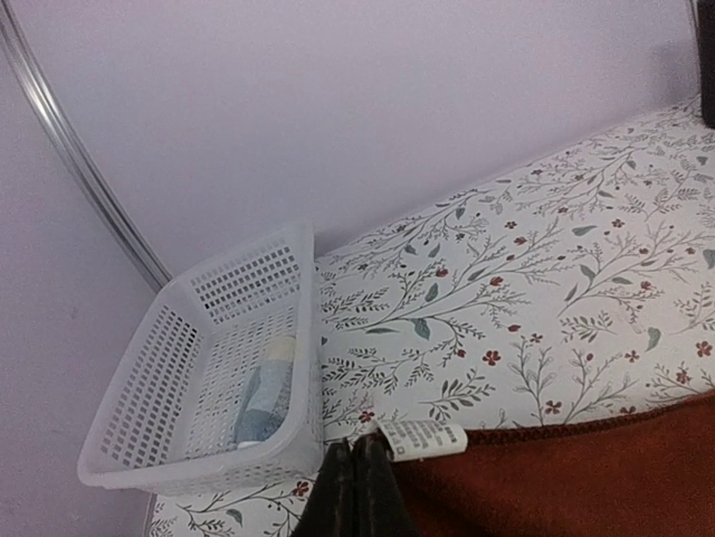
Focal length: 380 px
Measured from the camera, the farther of the point at x=647, y=239 and the point at x=558, y=432 is the point at x=647, y=239.
Measured from the camera, the farther of the point at x=186, y=489 and the point at x=232, y=378 is the point at x=232, y=378.
Measured from the camera, the farther of the point at x=288, y=18 and the point at x=78, y=436 is the point at x=288, y=18.
